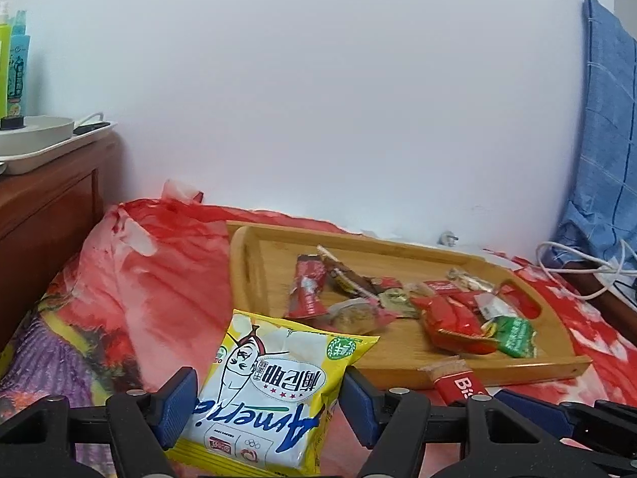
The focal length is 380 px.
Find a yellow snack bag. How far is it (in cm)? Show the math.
Pixel: (268, 396)
Edge pixels: (210, 369), (328, 421)
Size in the image = √((328 − 210)² + (421 − 369)²) = 129 px
Real size ≈ 4.9 cm
Depth = focal length × real size ÷ size in the image = 380 × 4.9 ÷ 129 = 14.4 cm
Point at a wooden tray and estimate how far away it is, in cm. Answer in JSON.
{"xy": [268, 266], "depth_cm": 39.0}
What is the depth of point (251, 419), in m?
0.130
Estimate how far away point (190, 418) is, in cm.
13.3
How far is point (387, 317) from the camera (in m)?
0.289
